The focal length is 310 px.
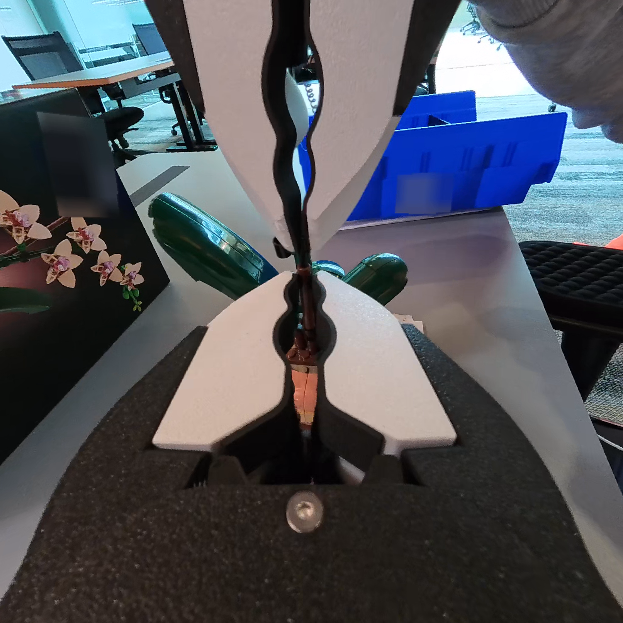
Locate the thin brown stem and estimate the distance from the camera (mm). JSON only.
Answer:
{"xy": [307, 306], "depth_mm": 138}

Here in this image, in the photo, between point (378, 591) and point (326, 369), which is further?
point (326, 369)

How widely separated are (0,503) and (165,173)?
60.4 cm

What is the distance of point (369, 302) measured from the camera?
4.16 inches

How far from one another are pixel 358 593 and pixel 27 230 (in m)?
0.28

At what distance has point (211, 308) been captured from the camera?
317mm

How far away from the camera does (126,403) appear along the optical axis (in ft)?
0.24

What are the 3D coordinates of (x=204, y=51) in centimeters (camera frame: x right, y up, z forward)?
(-3.1, 7.6, 8.6)

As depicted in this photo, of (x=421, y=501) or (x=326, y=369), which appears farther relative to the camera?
(x=326, y=369)

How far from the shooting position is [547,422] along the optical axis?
0.681 feet

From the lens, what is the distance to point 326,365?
3.26 inches

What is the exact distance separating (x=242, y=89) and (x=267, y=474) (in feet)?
0.65

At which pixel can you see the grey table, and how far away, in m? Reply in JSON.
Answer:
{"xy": [436, 286], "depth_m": 0.309}

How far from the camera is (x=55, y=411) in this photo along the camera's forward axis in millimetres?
246

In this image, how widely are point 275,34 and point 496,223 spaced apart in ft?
1.24

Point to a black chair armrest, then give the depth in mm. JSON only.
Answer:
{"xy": [596, 286], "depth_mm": 342}

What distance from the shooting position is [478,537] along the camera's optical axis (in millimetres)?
49

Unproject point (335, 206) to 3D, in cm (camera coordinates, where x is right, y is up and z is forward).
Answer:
(0.8, 3.7, 10.7)

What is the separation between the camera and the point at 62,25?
380.2 cm

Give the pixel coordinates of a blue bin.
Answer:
(456,165)
